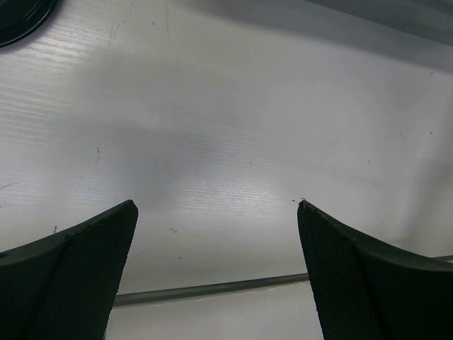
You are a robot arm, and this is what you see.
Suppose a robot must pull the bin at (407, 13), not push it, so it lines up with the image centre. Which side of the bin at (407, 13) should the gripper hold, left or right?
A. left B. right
A. left

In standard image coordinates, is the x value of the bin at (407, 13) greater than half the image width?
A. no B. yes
B. yes

